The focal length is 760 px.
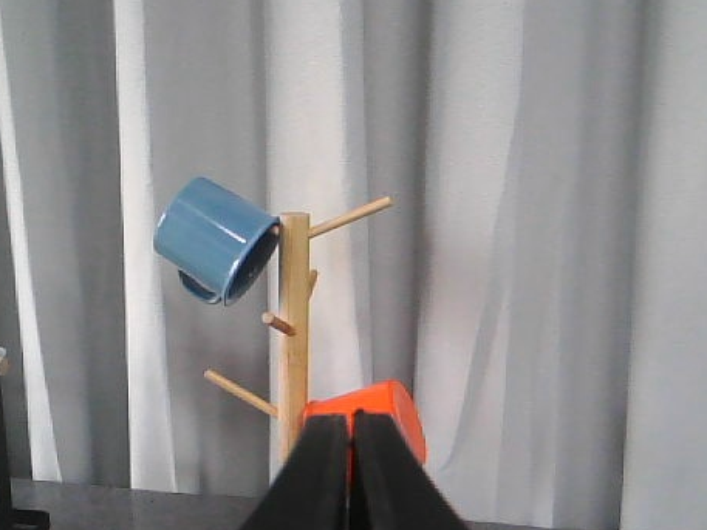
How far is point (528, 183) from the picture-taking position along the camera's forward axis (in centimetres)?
61.1

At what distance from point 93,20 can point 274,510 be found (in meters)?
0.673

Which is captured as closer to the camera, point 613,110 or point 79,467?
point 613,110

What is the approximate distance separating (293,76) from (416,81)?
0.338ft

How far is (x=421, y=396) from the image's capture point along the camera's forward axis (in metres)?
0.678

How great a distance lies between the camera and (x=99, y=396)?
760mm

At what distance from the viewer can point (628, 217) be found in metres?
0.626

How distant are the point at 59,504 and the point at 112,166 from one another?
0.319 m

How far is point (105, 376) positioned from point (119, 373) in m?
0.017

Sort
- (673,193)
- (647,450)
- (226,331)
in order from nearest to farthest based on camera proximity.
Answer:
(673,193)
(647,450)
(226,331)

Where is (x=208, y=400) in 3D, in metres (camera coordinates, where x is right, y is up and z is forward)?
(-0.142, -0.133, 0.738)

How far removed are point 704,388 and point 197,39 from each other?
20.16 inches

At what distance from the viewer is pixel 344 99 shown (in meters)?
0.629

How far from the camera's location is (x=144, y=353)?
0.704 m

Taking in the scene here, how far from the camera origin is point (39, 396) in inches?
28.97

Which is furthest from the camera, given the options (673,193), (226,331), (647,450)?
(226,331)

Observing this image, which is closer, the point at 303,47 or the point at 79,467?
the point at 303,47

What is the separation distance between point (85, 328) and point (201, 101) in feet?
0.829

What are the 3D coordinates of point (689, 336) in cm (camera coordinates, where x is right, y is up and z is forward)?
(26.8, -5.7, 61.4)

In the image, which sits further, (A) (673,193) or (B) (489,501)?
(B) (489,501)

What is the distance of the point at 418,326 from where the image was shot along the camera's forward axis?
67.0 cm

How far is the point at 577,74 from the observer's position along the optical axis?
0.598 metres

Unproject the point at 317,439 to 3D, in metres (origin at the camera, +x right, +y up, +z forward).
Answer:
(-0.005, -0.024, 0.102)
